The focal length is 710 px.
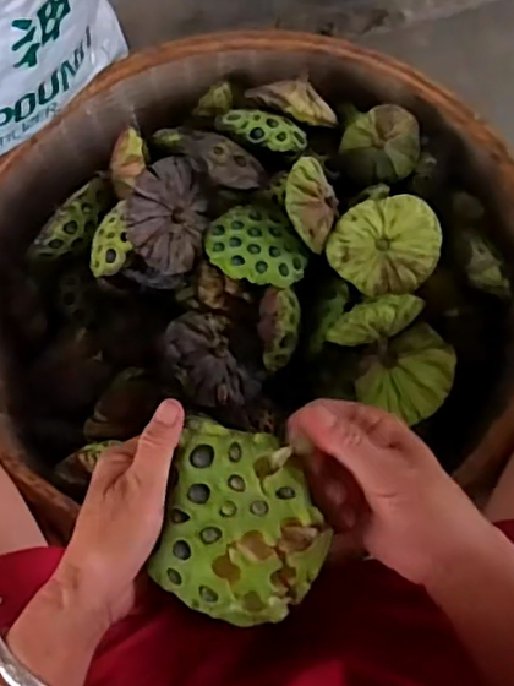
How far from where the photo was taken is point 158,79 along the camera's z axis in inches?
33.08

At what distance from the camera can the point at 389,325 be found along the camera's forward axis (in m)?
0.719

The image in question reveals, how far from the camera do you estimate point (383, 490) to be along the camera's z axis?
403 millimetres

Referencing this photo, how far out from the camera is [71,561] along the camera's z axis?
38.2 centimetres

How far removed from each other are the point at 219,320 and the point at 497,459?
288 millimetres

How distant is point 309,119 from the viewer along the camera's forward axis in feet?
2.531

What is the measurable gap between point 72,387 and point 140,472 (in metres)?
0.392

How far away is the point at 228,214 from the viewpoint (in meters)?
0.738

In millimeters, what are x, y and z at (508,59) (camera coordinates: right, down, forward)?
(431, -502, 1255)

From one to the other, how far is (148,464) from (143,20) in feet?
3.170

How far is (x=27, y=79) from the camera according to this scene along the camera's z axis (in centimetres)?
57.2

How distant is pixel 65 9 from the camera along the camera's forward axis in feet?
1.788

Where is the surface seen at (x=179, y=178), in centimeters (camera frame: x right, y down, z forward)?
(-8.2, -17.0, 69.8)

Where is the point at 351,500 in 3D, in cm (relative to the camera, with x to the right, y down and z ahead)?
(5.0, 8.6, 41.9)

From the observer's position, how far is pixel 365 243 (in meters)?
0.725
